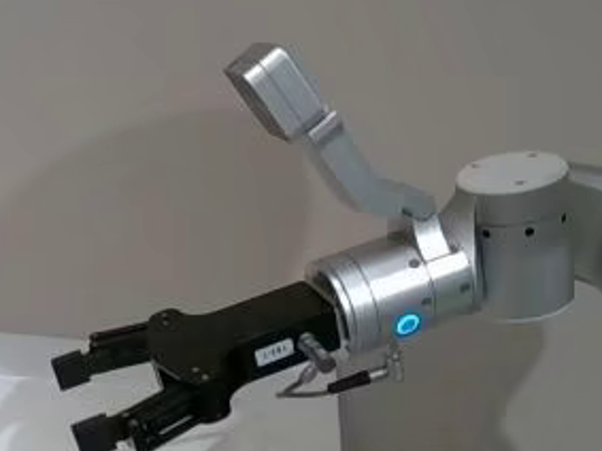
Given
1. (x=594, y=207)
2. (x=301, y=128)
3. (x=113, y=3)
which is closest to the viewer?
(x=301, y=128)

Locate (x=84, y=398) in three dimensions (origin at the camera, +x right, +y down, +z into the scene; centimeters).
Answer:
(-14.4, 11.6, 54.0)

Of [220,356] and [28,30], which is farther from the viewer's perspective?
[28,30]

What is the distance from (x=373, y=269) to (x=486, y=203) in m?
0.07

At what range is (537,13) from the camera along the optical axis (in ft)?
2.87

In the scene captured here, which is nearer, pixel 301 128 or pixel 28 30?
pixel 301 128

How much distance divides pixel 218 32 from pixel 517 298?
505 mm

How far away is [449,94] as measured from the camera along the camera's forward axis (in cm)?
88.7

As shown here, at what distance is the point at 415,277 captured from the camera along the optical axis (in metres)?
0.45

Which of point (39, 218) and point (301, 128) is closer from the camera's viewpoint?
point (301, 128)

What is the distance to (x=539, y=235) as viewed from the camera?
17.86 inches

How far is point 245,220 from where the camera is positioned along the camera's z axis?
0.91 metres

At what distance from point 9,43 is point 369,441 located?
58.0cm

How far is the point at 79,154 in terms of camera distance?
0.89 m

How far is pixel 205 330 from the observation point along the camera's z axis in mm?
437

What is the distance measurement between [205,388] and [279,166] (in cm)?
51.9

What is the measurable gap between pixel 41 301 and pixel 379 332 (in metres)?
0.58

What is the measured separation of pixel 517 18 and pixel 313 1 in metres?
0.20

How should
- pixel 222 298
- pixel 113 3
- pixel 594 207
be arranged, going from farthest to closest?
pixel 222 298 → pixel 113 3 → pixel 594 207

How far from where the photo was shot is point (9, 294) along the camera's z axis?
2.993ft

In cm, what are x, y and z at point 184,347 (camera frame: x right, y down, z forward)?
(-6.0, 6.3, 42.4)

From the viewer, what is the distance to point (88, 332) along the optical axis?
927 mm

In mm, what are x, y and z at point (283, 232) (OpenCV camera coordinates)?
(-20, 9, 909)
